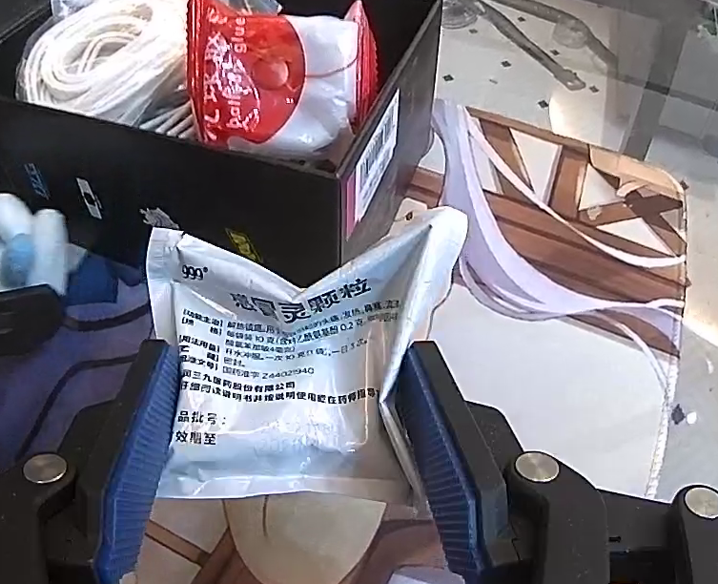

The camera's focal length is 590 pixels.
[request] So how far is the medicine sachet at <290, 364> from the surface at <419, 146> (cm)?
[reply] My estimate is 14.5 cm.
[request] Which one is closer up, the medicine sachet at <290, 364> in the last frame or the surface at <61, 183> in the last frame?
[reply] The medicine sachet at <290, 364> in the last frame is the nearer one.
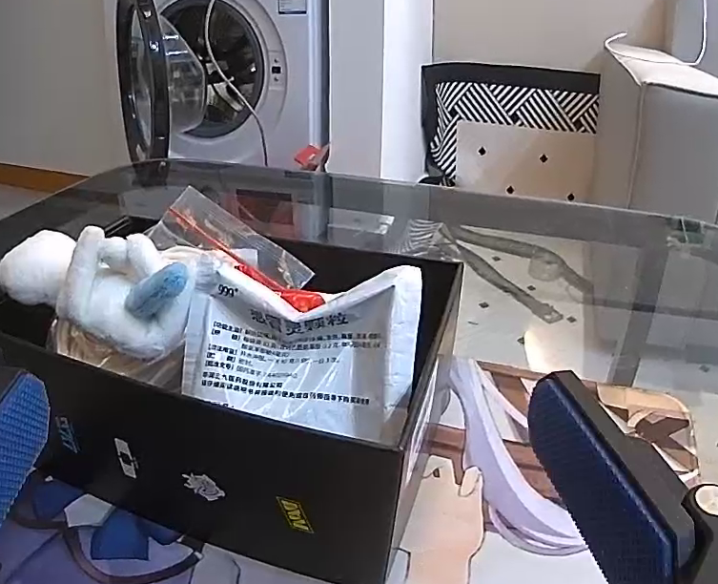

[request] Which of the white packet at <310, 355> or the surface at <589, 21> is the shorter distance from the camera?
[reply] The white packet at <310, 355>, it seems.
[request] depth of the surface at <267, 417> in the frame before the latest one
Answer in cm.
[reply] Roughly 11.9 cm from the viewpoint.
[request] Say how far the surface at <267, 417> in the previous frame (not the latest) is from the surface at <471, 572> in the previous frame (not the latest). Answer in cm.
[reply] Estimated: 5.9 cm.
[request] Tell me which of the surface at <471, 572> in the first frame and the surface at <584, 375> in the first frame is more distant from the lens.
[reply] My answer is the surface at <584, 375> in the first frame.
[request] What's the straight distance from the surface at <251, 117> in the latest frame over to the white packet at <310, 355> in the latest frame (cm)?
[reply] 120.9 cm or so.
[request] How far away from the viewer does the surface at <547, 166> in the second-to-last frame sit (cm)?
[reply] The depth is 26.0 cm.
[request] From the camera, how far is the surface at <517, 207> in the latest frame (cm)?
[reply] About 54.0 cm from the camera.
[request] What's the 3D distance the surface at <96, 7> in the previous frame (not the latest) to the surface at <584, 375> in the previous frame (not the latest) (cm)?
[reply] My estimate is 23.6 cm.
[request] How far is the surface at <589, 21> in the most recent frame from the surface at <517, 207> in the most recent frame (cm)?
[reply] 124.3 cm or so.
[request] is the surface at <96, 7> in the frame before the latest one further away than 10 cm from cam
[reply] Yes
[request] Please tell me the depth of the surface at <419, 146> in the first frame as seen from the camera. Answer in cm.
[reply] That's 24.2 cm.
